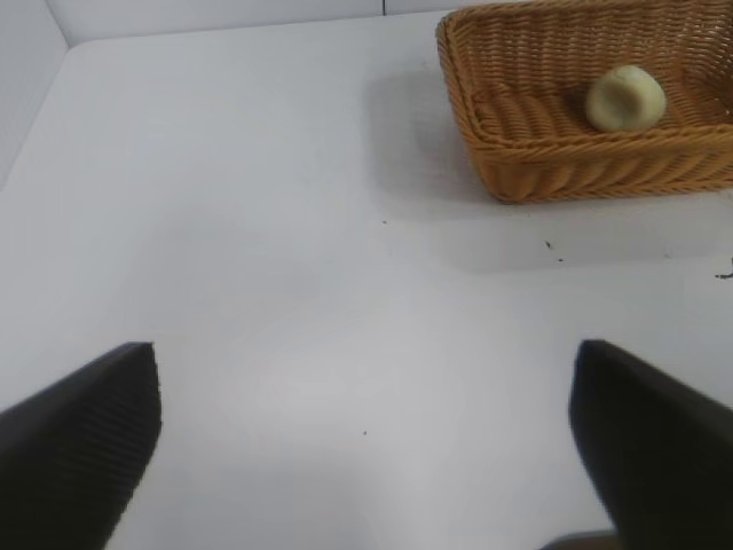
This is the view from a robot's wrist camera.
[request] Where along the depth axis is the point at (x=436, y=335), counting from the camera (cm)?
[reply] 37.8 centimetres
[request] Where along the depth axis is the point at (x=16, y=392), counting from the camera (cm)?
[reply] 37.8 centimetres
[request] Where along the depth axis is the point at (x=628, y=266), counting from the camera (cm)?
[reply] 40.8 centimetres
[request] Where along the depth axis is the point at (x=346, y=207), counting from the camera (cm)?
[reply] 44.9 centimetres
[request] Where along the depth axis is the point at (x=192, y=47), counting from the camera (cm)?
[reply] 59.0 centimetres
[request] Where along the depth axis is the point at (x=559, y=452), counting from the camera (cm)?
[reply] 33.4 centimetres
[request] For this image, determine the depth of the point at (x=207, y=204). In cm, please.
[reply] 45.3 centimetres
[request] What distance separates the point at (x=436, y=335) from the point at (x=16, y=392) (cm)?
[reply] 26.9 centimetres
